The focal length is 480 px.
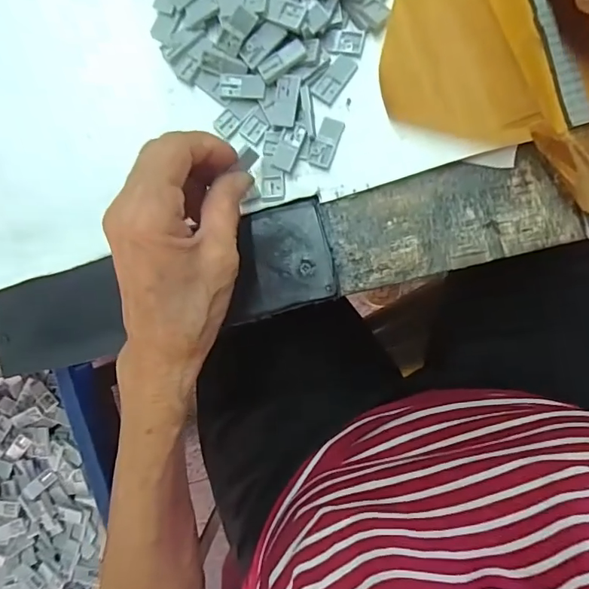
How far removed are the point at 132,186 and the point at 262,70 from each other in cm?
11.1

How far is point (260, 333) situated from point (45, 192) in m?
0.193

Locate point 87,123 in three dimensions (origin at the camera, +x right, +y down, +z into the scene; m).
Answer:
(-0.131, -0.109, 0.295)

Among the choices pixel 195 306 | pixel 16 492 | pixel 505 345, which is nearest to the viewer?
pixel 195 306

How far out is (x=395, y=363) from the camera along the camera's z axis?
0.487 meters

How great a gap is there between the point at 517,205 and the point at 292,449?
0.823ft

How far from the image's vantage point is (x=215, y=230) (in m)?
0.229

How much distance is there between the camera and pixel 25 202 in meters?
0.294

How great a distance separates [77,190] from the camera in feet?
0.983

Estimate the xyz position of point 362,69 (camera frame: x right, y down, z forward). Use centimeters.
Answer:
(3.9, -13.0, 27.5)

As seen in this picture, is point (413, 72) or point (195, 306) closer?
point (195, 306)

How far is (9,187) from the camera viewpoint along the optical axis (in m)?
0.294

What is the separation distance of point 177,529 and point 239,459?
0.456 ft

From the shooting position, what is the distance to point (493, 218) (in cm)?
28.1

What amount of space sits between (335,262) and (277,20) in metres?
0.138

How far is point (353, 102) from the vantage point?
0.910 feet

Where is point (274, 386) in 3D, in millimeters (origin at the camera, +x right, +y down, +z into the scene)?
(-17, 76, 405)

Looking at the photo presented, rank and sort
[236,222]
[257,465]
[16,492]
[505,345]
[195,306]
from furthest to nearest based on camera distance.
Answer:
[16,492], [257,465], [505,345], [236,222], [195,306]

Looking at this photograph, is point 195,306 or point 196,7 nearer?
point 195,306

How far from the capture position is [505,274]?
359 mm

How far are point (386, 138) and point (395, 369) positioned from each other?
0.267 meters

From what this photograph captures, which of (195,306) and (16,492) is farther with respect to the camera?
(16,492)

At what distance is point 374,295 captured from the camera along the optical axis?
942mm
